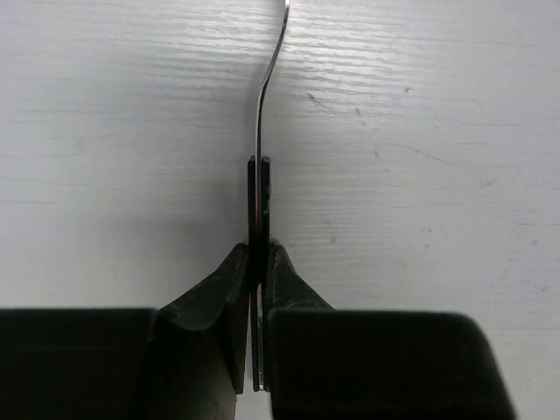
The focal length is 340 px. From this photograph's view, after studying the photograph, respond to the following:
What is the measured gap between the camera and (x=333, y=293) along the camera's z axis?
16.1cm

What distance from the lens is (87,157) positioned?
5.30 inches

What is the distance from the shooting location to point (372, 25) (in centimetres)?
12.4

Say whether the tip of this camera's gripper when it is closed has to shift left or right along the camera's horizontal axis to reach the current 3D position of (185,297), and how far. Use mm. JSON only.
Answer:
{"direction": "left", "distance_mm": 17}

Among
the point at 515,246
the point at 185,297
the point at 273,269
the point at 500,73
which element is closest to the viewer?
the point at 185,297

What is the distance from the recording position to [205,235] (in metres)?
0.148

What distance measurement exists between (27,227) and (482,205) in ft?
0.643

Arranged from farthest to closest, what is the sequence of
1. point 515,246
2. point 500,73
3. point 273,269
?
1. point 515,246
2. point 500,73
3. point 273,269

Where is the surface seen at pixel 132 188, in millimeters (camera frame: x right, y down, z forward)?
(-57, -10, 140)

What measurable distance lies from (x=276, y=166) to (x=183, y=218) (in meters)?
0.045

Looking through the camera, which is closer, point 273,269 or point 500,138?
point 273,269

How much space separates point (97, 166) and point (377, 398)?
137 millimetres

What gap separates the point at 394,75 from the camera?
0.428ft

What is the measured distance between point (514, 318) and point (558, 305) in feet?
0.074

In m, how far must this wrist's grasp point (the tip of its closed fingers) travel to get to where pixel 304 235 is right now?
0.020

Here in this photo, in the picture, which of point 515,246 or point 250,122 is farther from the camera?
point 515,246

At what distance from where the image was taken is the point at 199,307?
0.260ft

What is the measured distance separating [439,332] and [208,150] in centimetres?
11.7

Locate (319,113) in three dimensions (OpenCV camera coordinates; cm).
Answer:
(1.8, -3.9, 13.4)

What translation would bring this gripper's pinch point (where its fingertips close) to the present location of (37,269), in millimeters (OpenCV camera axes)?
(-99, 8, 0)

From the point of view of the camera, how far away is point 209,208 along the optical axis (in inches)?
5.67

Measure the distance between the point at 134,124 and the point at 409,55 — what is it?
0.354 feet

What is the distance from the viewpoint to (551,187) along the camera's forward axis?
14.9cm

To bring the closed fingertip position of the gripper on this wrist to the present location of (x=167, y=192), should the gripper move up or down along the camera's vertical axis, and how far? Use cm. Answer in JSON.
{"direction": "up", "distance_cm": 2.5}

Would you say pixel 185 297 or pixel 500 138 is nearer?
pixel 185 297

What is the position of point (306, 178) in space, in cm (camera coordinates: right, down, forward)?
(1.4, -1.4, 14.2)

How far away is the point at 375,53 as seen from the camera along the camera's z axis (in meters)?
0.127
